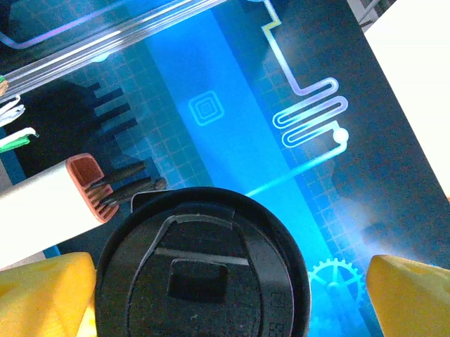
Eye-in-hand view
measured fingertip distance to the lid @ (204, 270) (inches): 0.4
